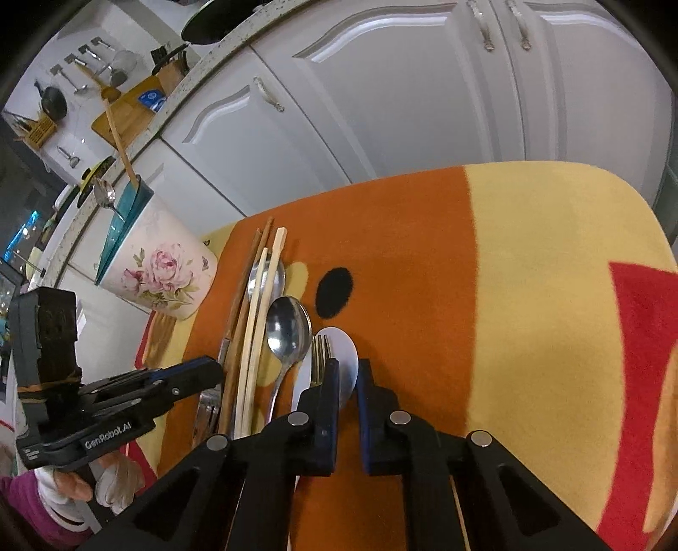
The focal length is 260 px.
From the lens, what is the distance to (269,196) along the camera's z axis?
29.81 inches

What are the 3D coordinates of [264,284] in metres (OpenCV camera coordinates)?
(-0.055, -0.012, 0.182)

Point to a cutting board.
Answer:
[127,110]

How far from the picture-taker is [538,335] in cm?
9.5

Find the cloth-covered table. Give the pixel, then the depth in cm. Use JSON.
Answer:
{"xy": [530, 297], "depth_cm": 10.4}

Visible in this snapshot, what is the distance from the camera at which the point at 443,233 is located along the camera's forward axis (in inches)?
5.75

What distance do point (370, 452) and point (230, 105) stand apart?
689 millimetres

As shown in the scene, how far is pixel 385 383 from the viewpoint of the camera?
12.4 cm

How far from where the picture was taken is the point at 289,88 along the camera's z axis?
1.319 feet

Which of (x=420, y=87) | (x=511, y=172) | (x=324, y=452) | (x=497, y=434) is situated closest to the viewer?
(x=324, y=452)

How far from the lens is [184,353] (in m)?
0.229

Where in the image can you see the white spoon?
(343,360)

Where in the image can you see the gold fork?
(320, 356)

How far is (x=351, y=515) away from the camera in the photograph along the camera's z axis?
0.318 ft

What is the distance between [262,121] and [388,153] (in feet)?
1.017

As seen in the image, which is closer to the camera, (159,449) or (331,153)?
(159,449)

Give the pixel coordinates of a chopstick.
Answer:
[120, 145]

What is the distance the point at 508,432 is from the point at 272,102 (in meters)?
0.633

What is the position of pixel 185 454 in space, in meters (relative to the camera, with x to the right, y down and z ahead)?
(-0.135, 0.132, 0.167)

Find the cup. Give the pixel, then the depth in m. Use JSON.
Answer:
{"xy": [157, 271], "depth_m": 0.201}

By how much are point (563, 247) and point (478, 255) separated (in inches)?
2.10

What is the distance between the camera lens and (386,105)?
40.6 centimetres

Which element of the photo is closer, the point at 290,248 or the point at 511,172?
the point at 511,172
